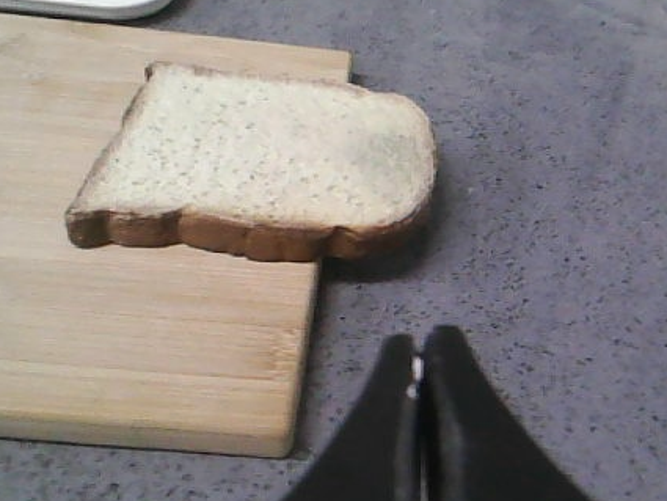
Should the bread at pixel (x=248, y=165) go down or up in the frame in order to reach the cutting board at pixel (x=171, y=346)? Format: JSON
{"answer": "down"}
State whether the bread at pixel (x=248, y=165) appears to the right or left of the fingertips in the image. Format: JSON
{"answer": "left"}
Assume the gripper stays where it is. Does the cutting board at pixel (x=171, y=346) need to move right to align with it? Format: JSON
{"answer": true}
